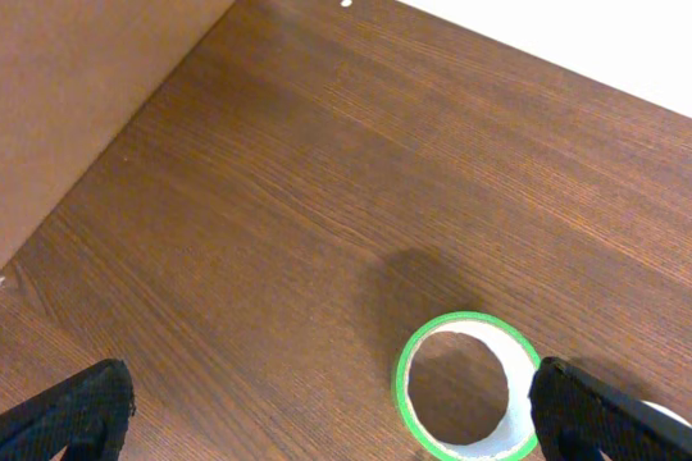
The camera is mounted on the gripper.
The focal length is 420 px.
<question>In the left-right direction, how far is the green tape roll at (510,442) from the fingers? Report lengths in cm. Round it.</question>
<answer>11 right</answer>
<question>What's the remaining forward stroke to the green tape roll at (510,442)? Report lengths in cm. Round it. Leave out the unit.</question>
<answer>10</answer>
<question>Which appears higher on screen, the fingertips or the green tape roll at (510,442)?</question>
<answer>the fingertips</answer>
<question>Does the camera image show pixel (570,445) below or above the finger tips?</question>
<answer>below</answer>
